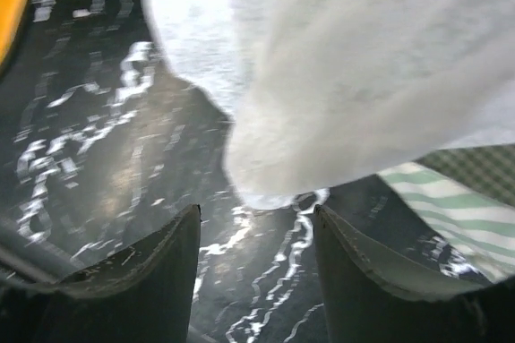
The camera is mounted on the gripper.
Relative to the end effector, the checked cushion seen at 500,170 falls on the right.
